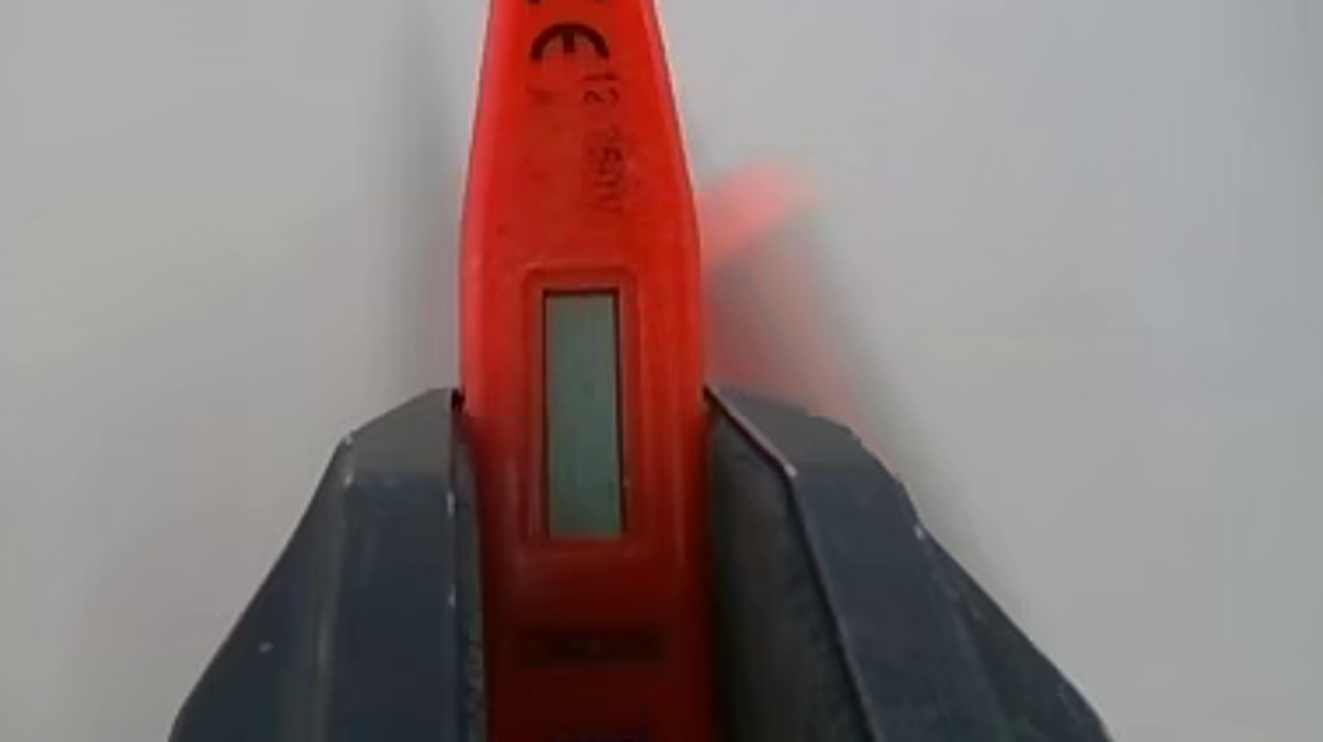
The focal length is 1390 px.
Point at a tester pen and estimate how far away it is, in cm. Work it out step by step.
Location: (575, 432)
Edge pixels: (463, 328), (701, 320)
Size in pixels = √((701 - 463)² + (328 - 320)²) = 238 px
Real size ≈ 1.5 cm
Distance from the camera = focal length · real size / size in pixels = 1390 · 1.5 / 238 = 8.8 cm
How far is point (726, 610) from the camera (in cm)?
8.4
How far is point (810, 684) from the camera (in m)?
0.068
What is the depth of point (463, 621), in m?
0.070
